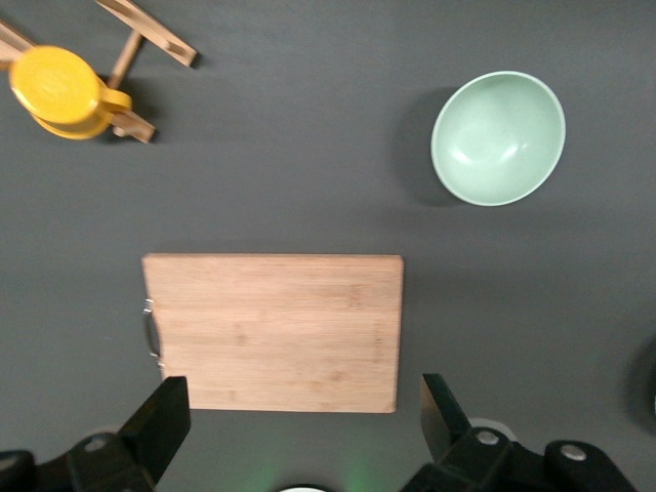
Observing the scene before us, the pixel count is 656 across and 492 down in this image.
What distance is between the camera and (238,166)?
0.48 m

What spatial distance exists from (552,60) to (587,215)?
0.19 m

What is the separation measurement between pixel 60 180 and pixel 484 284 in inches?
21.80

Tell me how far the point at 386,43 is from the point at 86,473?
1.488 feet

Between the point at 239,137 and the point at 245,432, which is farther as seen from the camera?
the point at 245,432

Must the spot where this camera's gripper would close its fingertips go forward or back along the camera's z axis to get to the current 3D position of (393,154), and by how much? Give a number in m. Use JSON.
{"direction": "forward", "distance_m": 0.304}

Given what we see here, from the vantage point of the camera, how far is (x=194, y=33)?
0.43m

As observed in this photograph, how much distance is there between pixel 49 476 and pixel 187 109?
43.3cm

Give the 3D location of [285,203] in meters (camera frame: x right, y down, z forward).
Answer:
(-0.056, -0.058, 0.492)

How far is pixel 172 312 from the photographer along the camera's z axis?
0.53 metres

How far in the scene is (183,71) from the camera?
0.45 meters

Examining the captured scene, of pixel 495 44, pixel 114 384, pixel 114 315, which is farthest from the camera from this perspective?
pixel 114 384

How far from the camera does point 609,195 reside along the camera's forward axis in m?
0.47

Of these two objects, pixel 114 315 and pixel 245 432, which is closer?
pixel 114 315

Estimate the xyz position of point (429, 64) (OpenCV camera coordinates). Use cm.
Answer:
(10.9, -20.5, 43.6)

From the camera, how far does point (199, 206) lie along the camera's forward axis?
49.7 cm

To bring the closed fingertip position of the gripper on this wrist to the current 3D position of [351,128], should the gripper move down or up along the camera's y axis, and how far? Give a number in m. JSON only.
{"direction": "up", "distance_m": 0.203}

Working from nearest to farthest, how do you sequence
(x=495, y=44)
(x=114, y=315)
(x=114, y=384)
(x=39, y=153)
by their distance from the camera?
(x=495, y=44)
(x=39, y=153)
(x=114, y=315)
(x=114, y=384)

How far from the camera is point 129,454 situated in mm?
102

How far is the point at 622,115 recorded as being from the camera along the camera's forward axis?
44.5cm

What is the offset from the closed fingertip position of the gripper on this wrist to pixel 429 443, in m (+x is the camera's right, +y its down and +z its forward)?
(0.045, 0.005, -0.028)

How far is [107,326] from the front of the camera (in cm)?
55.8

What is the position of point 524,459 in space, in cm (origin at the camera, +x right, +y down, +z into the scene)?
(5.0, 5.5, 10.3)

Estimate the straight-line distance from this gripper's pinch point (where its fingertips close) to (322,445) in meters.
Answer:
0.51

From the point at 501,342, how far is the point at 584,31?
383 millimetres

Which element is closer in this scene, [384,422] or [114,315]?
[114,315]
